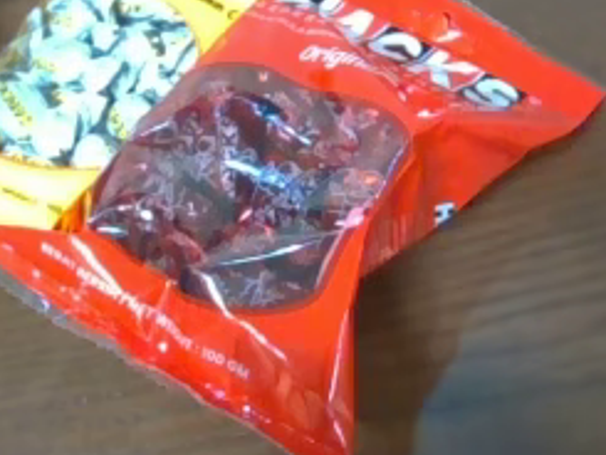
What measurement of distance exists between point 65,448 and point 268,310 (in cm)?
7.5

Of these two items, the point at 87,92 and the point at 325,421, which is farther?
the point at 87,92

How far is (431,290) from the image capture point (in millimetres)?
221

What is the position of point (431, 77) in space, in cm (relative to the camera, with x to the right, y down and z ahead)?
(3.8, -4.5, 23.9)

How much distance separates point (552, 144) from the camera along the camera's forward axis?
23.9 cm

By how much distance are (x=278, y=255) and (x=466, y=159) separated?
0.203 feet

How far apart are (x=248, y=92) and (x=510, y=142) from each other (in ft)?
0.243

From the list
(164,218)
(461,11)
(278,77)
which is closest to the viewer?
(164,218)

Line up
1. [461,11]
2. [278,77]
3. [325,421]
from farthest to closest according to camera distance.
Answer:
[461,11] → [278,77] → [325,421]

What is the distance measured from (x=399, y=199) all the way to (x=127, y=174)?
0.235 ft

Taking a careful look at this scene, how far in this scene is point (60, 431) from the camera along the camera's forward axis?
21.9 centimetres

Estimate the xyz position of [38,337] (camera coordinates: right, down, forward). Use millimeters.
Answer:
(-79, 33, 237)

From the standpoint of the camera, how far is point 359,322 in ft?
0.723

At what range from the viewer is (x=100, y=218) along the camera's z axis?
20.6 centimetres

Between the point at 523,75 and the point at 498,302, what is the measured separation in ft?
0.245

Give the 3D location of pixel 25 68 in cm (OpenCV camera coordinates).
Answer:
(-9.5, -5.4, 27.2)

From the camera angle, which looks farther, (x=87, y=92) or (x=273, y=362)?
(x=87, y=92)

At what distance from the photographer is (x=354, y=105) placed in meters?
0.213

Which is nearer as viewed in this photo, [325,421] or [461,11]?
[325,421]

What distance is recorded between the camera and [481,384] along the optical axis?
0.204 metres

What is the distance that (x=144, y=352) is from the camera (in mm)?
195

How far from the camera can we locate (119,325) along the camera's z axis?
197 mm

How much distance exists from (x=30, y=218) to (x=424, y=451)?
132 millimetres
